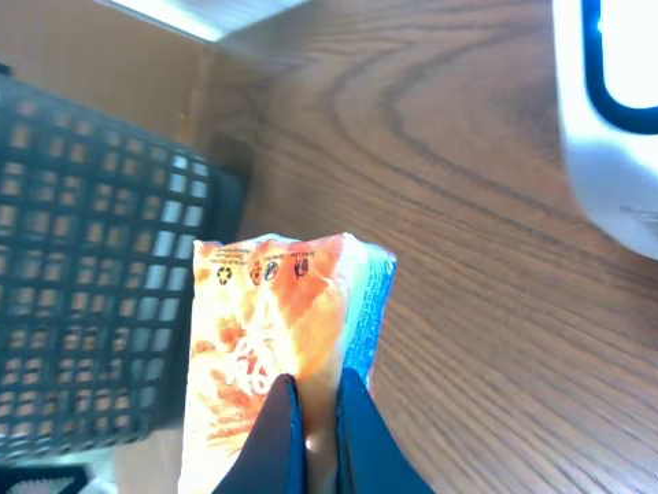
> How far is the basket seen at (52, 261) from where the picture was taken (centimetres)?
Estimated at 38.8 centimetres.
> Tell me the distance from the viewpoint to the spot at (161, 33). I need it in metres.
The spot at (161, 33) sits about 0.747 metres away.
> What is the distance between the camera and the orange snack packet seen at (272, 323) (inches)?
It's 3.9 inches away.
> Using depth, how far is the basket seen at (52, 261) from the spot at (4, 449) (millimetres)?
197 millimetres
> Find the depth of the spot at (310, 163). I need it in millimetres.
I'd estimate 375 millimetres.
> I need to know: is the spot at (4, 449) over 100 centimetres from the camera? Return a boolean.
false
